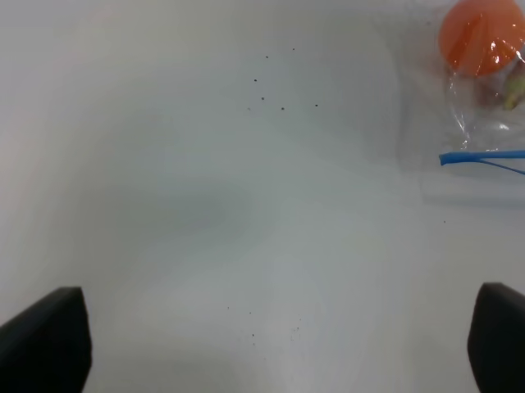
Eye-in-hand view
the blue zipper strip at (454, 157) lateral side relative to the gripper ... right
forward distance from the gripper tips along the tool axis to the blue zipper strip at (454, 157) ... 0.327 m
